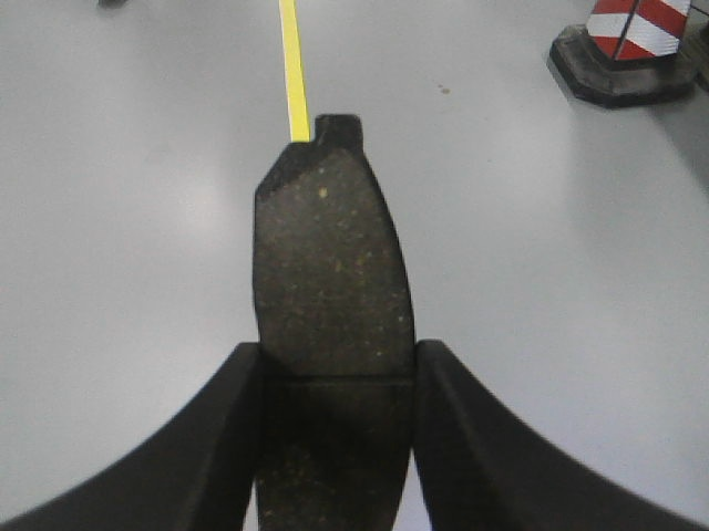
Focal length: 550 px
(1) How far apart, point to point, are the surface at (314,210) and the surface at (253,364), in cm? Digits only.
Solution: 3.4
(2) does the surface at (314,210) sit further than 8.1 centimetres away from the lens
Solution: Yes.
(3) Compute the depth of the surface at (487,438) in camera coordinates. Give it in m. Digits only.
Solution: 0.081
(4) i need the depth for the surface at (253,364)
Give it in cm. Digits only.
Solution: 10.4
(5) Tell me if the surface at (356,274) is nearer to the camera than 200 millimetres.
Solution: Yes.
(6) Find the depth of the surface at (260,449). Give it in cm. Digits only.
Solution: 10.8
